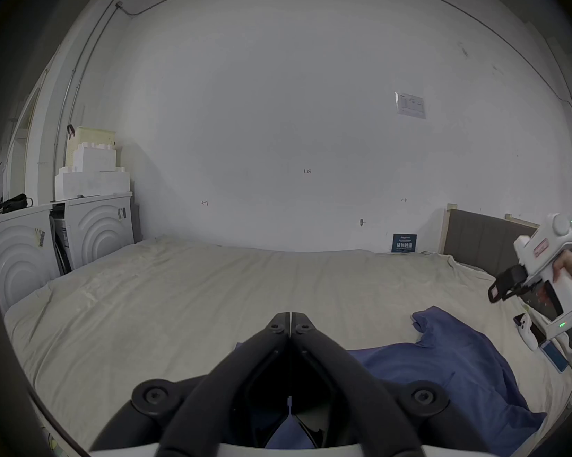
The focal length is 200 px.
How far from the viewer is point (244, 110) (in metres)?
1.049

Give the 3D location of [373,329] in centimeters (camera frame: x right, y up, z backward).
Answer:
(23.0, -26.5, -44.0)

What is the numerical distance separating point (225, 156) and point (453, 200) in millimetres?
1536

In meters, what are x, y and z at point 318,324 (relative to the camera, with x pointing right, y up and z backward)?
(0.085, -0.253, -0.475)

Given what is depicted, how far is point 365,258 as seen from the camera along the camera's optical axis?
0.981m

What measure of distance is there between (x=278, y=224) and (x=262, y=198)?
0.178 metres

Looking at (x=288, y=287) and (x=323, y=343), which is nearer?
(x=323, y=343)

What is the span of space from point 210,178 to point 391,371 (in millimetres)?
1257

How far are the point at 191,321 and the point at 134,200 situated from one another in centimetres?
132.4

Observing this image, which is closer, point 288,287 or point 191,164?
point 288,287

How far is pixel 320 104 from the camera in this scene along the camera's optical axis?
1001mm

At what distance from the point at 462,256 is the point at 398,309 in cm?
67.2

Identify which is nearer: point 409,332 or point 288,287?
point 409,332

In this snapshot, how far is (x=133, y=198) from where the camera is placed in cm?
124.6

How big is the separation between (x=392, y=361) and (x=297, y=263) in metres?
0.623

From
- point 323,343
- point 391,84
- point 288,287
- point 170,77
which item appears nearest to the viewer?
point 323,343

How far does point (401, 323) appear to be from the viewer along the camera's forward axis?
17.54 inches

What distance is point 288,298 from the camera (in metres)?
0.599

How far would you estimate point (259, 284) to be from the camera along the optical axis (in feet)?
2.248

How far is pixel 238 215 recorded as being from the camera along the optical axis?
1177mm

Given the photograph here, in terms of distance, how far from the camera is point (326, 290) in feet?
2.148

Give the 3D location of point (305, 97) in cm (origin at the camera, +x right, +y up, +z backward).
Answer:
(11.3, 77.9, -100.0)

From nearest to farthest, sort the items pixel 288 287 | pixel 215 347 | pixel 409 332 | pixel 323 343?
pixel 323 343
pixel 215 347
pixel 409 332
pixel 288 287
